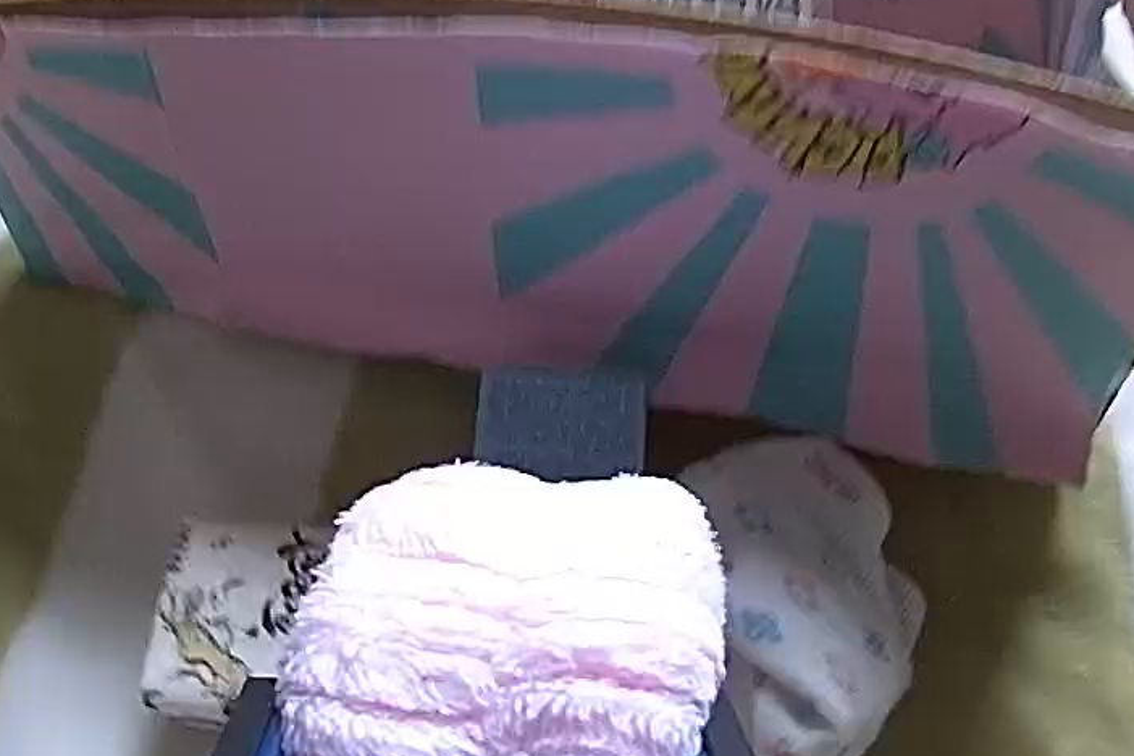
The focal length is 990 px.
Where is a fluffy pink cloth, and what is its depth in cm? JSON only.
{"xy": [506, 650], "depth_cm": 10.9}
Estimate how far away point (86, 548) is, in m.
0.240
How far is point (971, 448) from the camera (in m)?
0.214
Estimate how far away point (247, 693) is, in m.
0.115
